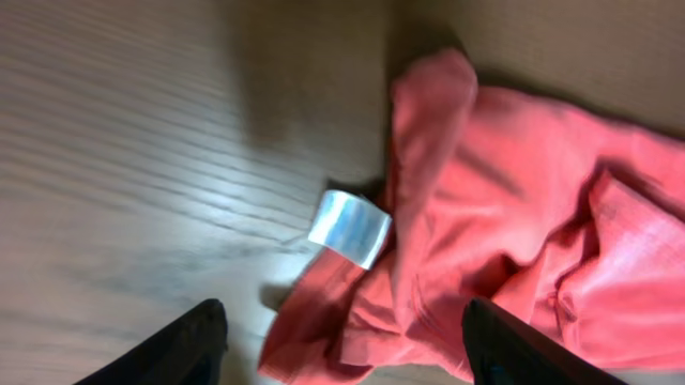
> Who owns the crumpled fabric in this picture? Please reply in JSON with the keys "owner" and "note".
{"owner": null, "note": "The photo doesn't show who owns the fabric."}
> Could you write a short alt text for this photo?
A crumpled pinkish-red cloth lies on a brownish surface, with two dark gripper tips at the bottom edge.
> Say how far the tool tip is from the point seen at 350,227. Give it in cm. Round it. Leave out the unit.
8
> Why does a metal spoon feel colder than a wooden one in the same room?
Metal conducts heat away from your hand faster than wood does, so it feels colder even at the same temperature.
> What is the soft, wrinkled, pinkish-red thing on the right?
A crumpled piece of cloth
